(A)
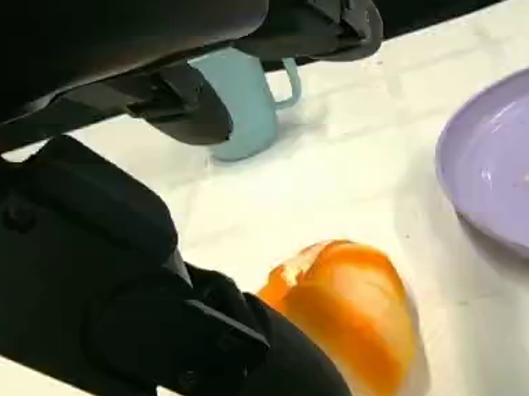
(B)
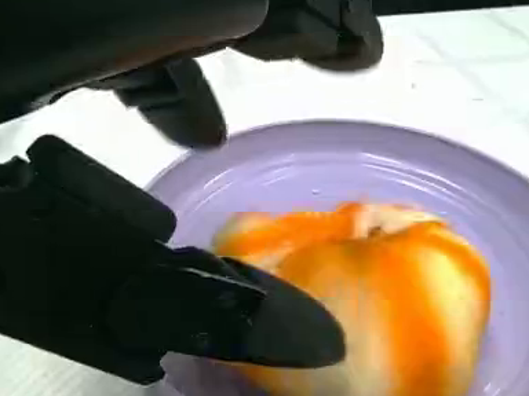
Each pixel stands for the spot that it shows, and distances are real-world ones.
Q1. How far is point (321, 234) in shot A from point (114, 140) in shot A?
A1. about 0.34 metres

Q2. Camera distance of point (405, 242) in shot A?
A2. about 0.31 metres

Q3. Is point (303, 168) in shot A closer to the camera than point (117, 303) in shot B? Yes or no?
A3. no

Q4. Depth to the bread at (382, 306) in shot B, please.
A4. about 0.16 metres

